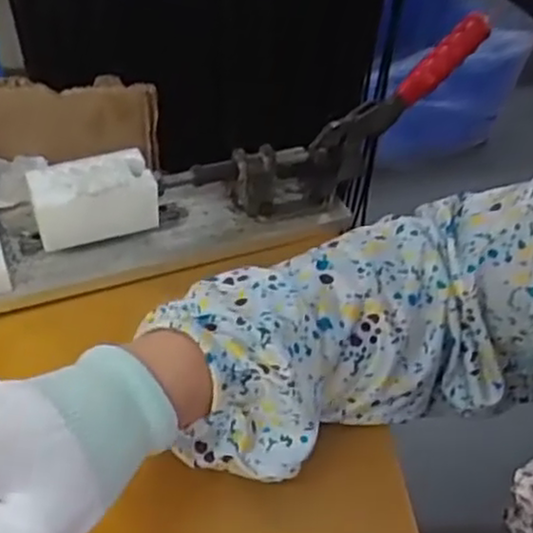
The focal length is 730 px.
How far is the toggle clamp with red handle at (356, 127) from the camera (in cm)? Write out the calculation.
Endpoints: (163, 190), (487, 20)
True size ≈ 22.7 cm
Size in pixels = √((487 - 163)² + (190 - 20)²) = 366 px
Depth = focal length × true size / size in pixels = 730 × 22.7 / 366 = 45.3 cm
